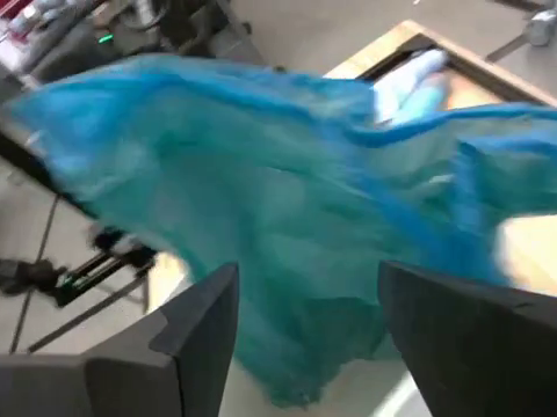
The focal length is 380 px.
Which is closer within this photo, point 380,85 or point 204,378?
point 204,378

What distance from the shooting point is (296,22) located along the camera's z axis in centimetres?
310.2

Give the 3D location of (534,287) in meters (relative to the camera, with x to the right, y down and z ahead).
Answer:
(0.291, 0.091, 0.427)

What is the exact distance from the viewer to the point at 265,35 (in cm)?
325.4

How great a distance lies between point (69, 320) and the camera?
90.66 inches

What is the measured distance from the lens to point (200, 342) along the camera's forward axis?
2.88 inches

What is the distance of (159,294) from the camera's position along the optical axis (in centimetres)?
74.3

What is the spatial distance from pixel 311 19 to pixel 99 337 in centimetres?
274.9

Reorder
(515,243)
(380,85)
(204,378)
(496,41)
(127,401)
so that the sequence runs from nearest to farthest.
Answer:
(127,401), (204,378), (515,243), (380,85), (496,41)

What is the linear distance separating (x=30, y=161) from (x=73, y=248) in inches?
96.90

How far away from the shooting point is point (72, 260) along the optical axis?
2.711 m

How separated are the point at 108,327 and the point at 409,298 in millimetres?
2314

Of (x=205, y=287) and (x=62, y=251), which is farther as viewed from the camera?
(x=62, y=251)

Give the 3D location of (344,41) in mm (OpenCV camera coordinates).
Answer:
(449, -1153, 2579)

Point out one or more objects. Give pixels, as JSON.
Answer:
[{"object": "teal-green bag", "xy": [283, 197]}]

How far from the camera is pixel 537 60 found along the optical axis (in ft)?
5.350

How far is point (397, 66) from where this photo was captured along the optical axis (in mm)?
747

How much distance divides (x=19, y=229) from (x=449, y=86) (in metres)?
3.949
